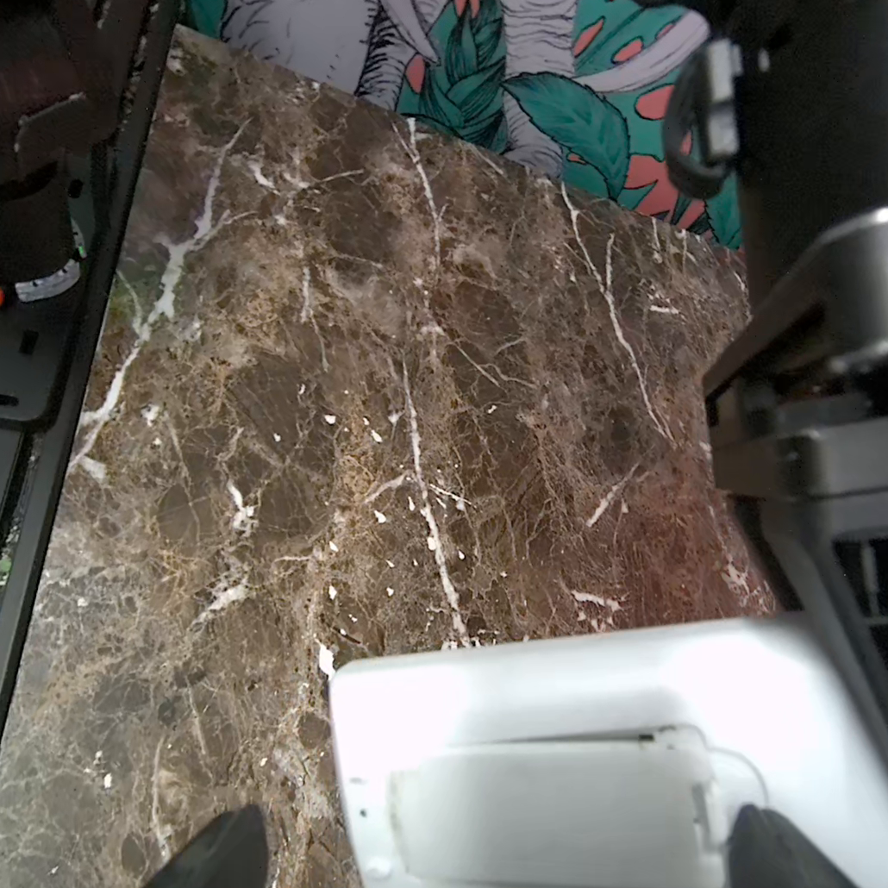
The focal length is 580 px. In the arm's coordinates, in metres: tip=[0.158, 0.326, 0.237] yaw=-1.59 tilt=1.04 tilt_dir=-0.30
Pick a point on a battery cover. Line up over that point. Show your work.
Battery cover: at (550, 809)
Going straight down, the gripper lands at: (441, 847)
Error right in the image ≈ 0.015 m
Error up in the image ≈ 0.005 m
Image right, in the arm's axes = (cos(yaw), sin(yaw)) = (cos(-1.59), sin(-1.59)) = (-0.019, -1.000)
Image up, in the arm's axes = (-sin(yaw), cos(yaw)) = (1.000, -0.019)
Move = error right × image right + error up × image up = 0.015 × (-0.019, -1.000) + 0.005 × (1.000, -0.019) = (0.005, -0.015) m
New position = tip + move = (0.158, 0.326) + (0.005, -0.015) = (0.163, 0.311) m
Length of the move = √(0.005² + (-0.015)²) = 0.016 m
Lined up before moving (within 0.02 m)? 0.016 < 0.02, so yes
